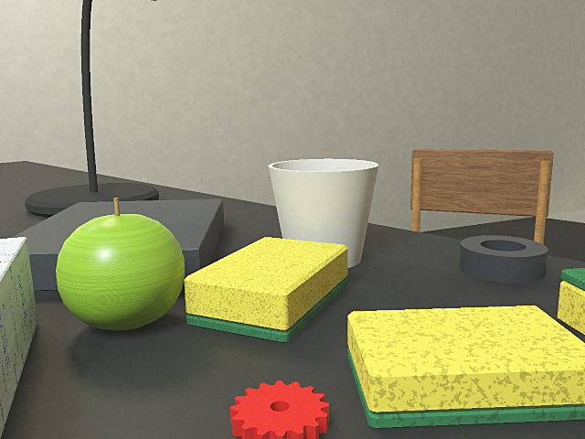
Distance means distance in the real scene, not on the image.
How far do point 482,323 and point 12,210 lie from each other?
606 millimetres

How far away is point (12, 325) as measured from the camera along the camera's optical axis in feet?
0.81

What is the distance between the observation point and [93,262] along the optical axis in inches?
10.75

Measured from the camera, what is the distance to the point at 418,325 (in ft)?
0.80

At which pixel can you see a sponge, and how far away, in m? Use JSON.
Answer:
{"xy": [465, 367], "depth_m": 0.206}

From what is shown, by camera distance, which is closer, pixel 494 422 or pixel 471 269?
pixel 494 422

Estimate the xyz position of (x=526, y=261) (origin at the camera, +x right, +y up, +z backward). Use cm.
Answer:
(16.2, -2.9, -36.7)

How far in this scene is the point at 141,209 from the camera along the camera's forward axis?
1.670 feet

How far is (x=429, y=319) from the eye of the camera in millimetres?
251

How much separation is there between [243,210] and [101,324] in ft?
1.18

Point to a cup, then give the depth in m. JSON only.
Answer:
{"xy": [324, 201], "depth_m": 0.384}

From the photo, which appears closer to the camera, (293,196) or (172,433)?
(172,433)

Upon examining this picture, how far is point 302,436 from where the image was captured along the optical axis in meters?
0.20

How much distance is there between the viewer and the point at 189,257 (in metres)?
0.37

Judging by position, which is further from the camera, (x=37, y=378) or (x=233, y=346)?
(x=233, y=346)

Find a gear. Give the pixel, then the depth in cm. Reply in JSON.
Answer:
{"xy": [280, 412], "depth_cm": 20.8}

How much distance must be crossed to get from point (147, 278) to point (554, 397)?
0.645 ft

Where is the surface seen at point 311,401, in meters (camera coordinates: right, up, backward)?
(0.008, -0.074, -0.216)

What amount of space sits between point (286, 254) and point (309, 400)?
138 mm

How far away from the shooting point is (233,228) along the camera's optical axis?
54.8cm
